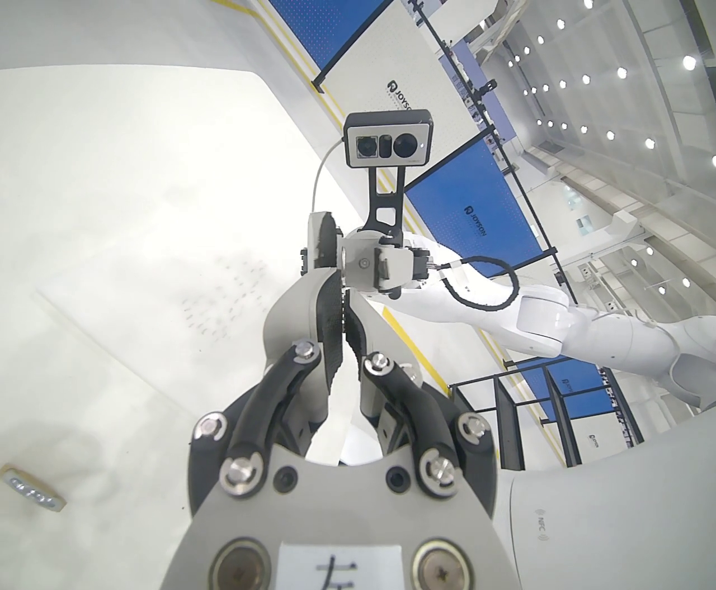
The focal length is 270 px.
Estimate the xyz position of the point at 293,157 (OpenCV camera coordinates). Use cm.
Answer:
(-12.1, -30.4, 57.7)

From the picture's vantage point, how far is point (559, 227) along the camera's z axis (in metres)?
4.969

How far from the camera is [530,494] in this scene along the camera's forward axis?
0.384m

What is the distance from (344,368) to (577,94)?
721.9 cm

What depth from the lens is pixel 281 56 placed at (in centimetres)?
244.5

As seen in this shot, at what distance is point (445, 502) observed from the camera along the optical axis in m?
0.057

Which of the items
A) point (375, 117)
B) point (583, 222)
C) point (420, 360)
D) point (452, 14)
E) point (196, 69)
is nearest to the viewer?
point (375, 117)

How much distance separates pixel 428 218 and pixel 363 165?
3485mm

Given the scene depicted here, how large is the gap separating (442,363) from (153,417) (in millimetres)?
2727

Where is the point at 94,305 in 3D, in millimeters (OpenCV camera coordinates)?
(-228, 8, 227)

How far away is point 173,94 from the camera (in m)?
0.380

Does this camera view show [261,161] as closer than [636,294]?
Yes

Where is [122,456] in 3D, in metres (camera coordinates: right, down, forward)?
(-0.187, 0.132, 0.207)

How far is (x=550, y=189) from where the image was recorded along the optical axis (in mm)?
5107

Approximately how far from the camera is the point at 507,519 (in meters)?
0.373

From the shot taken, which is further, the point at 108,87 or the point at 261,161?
the point at 261,161

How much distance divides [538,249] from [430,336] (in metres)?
1.998

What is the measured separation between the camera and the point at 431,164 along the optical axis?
3043mm

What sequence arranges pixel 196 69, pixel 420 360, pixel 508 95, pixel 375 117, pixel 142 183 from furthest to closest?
pixel 508 95 → pixel 420 360 → pixel 196 69 → pixel 142 183 → pixel 375 117

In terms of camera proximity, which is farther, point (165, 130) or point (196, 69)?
point (196, 69)

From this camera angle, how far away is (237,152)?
1.459ft

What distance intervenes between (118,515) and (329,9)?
3700mm

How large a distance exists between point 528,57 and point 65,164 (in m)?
8.007
